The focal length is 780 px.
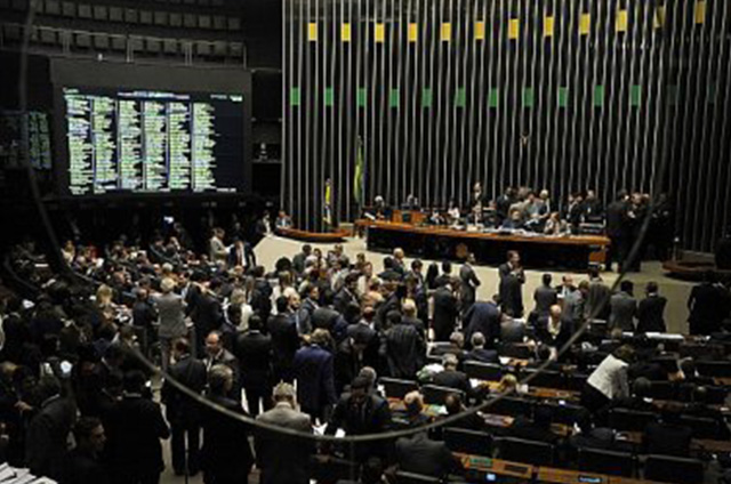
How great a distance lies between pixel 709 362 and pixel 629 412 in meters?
1.70

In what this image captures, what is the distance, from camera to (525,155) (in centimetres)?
245

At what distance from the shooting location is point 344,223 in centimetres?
247

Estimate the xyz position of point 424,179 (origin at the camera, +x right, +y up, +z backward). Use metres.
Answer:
(0.21, 0.22, -2.73)

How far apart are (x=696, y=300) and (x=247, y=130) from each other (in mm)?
7390

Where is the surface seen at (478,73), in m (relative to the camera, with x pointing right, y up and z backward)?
(0.32, 0.48, -2.22)

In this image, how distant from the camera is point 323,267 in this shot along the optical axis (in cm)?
234

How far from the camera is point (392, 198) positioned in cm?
249

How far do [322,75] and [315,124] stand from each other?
531mm

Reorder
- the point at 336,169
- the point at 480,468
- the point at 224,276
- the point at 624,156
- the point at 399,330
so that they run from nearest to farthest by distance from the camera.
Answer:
the point at 624,156 → the point at 336,169 → the point at 224,276 → the point at 480,468 → the point at 399,330

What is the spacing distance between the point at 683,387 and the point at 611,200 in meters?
3.76

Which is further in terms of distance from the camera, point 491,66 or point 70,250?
point 491,66

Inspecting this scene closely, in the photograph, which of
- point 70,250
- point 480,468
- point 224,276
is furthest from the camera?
point 480,468

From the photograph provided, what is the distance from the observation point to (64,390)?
16.3 feet

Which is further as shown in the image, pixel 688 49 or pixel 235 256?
pixel 235 256

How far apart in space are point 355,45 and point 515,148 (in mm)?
722

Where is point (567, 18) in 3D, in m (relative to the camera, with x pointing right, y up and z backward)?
(0.32, 0.36, -1.24)

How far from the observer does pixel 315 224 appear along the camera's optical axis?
2.55m

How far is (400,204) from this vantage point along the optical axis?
2.64 metres

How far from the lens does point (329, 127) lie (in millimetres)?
3865

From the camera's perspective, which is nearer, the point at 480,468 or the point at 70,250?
the point at 70,250

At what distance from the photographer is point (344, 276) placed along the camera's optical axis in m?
2.45

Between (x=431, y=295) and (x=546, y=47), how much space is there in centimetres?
534
